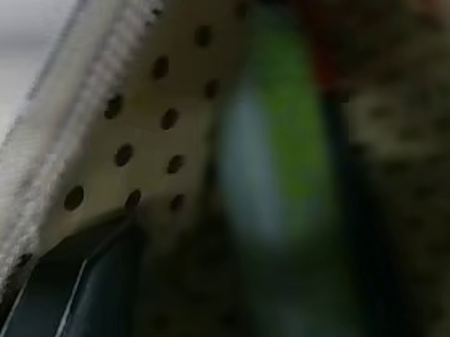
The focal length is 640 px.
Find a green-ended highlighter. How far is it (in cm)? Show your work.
Pixel: (275, 167)
Opposite edges: (247, 288), (352, 266)
Size in the image = √((352 − 247)² + (288 − 266)²) = 107 px
Physical size ≈ 1.9 cm
Depth = focal length × physical size / size in the image = 640 × 1.9 / 107 = 11.4 cm
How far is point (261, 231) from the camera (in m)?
0.113
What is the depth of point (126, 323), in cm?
8.9
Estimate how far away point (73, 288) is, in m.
0.071
